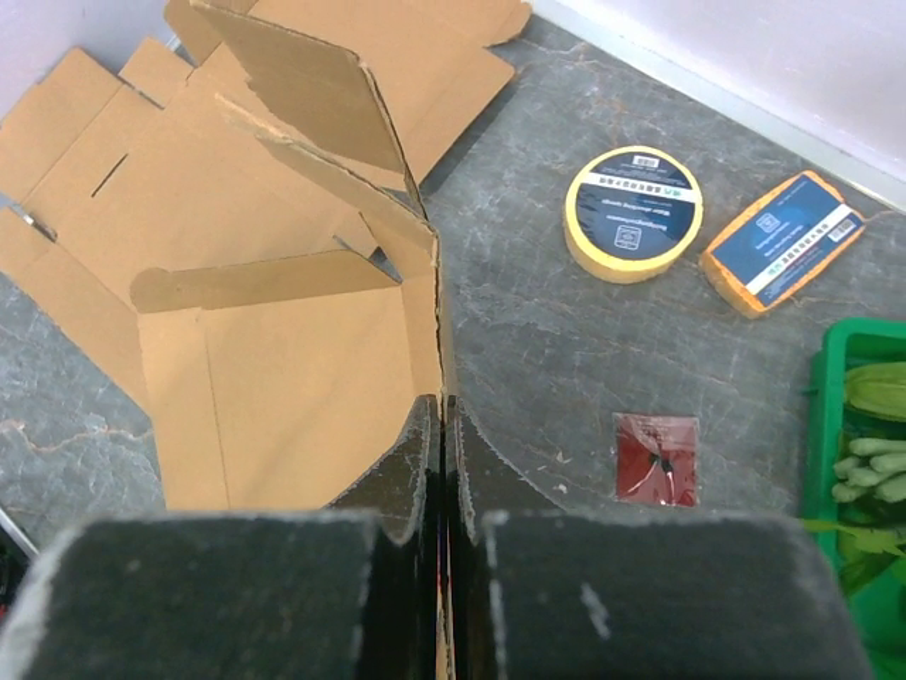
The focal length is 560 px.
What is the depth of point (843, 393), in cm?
37.6
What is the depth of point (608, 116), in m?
0.51
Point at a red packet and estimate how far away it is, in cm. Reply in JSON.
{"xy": [656, 445], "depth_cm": 44.3}
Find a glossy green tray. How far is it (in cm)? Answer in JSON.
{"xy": [854, 340], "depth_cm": 39.0}
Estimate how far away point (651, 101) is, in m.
0.50
